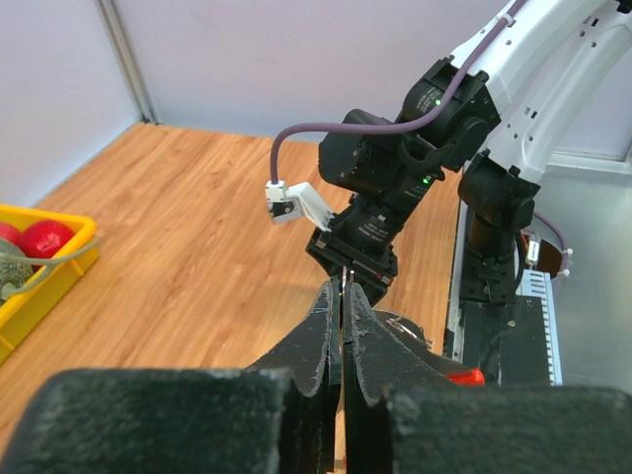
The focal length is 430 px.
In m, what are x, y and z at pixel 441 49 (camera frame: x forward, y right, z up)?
(0.737, 0.222, 0.329)

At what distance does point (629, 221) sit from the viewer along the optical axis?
2.056 ft

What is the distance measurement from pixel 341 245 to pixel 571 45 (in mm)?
318

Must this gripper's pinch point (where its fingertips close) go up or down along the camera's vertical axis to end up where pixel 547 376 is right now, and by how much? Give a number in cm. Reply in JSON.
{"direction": "down", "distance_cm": 13.6}

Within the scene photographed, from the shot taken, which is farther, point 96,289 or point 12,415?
point 96,289

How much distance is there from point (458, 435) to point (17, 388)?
0.611 metres

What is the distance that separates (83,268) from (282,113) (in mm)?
501

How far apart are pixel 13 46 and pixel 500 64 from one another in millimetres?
761

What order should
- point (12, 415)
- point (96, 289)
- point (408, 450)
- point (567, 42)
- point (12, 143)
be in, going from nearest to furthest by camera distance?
point (408, 450) < point (567, 42) < point (12, 415) < point (96, 289) < point (12, 143)

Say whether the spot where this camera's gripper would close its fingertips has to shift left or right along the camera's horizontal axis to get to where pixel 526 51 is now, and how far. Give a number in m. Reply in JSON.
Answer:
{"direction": "right", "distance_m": 0.180}

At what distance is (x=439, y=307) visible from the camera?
540 millimetres

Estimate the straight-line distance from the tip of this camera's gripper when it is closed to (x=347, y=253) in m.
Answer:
0.294

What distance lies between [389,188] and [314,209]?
87 mm

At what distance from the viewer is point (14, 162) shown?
0.754m

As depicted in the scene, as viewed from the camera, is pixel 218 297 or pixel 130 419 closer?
pixel 130 419

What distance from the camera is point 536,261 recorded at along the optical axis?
1.900 feet

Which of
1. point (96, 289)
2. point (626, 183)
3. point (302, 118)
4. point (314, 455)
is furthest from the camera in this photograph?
point (302, 118)

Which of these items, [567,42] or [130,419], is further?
[567,42]

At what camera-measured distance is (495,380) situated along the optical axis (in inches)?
17.81

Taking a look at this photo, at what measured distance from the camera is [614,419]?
3.1cm

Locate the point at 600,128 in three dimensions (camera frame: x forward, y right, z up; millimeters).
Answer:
(726, 510, 194)

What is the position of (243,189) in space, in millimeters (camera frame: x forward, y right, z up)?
(761, -125, 84)

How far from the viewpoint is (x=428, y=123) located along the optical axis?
35.7 centimetres

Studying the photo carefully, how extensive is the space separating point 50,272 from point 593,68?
25.94 inches

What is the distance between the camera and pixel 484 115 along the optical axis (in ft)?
1.231

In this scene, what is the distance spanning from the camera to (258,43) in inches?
33.01

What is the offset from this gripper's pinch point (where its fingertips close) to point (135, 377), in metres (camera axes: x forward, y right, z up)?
(-0.113, -0.024, 0.007)
